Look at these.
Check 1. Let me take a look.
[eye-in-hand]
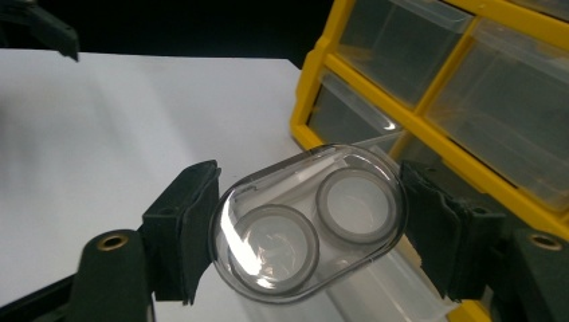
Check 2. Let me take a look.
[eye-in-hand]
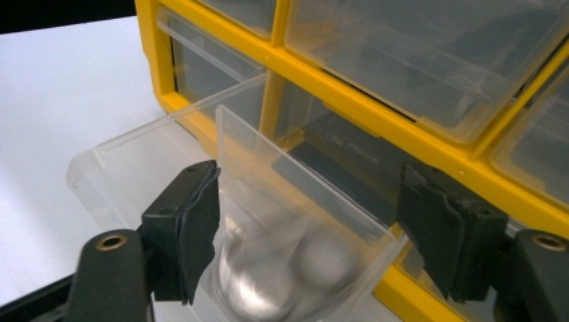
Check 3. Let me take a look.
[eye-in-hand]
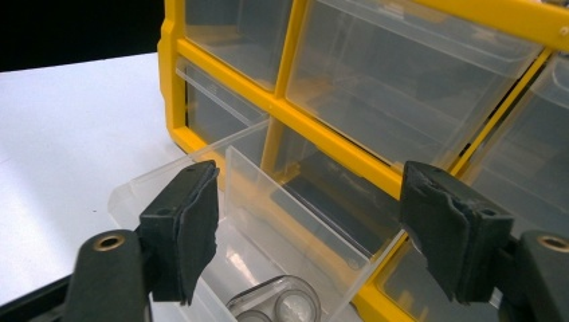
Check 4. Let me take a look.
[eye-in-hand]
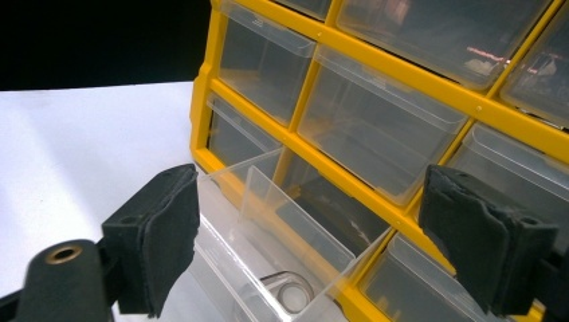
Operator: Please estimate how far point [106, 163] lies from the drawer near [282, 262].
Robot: Straight line: 23.9 cm.
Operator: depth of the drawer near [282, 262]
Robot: Roughly 26.5 cm from the viewpoint.
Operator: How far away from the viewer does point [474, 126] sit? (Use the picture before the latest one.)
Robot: I'd say 13.5 cm.
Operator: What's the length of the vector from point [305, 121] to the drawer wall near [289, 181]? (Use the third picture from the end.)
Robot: The distance is about 5.8 cm.
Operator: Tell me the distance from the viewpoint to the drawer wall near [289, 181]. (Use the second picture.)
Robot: Depth: 14.7 cm.
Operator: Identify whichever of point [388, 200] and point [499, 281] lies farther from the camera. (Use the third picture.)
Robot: Point [388, 200] is more distant.
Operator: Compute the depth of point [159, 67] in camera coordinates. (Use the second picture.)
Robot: Somewhere near 26.3 cm.
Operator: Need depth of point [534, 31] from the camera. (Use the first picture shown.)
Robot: Maybe 17.7 cm.
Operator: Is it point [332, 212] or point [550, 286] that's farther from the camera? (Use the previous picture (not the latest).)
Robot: Point [332, 212], it's more distant.
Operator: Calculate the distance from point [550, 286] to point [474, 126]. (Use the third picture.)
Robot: The distance is about 10.2 cm.
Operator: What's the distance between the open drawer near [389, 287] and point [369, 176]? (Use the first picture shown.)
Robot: My estimate is 9.9 cm.
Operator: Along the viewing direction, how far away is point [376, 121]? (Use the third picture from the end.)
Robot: I'd estimate 14.8 cm.
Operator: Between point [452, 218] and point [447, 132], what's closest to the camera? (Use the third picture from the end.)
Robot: Point [452, 218] is closer to the camera.
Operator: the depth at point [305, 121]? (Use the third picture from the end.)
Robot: The camera is 19.1 cm from point [305, 121].
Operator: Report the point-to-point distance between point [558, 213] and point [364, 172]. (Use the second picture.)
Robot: ~8.9 cm
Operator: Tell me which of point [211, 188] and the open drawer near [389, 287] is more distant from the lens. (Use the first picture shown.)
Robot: The farther one is the open drawer near [389, 287].
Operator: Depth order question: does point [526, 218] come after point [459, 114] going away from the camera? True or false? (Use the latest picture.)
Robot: false
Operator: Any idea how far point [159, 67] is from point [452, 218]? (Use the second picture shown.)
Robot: Estimated: 26.4 cm.
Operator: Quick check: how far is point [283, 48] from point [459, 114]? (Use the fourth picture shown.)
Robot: Best guess: 14.9 cm.
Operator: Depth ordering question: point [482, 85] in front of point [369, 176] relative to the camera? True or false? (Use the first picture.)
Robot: false
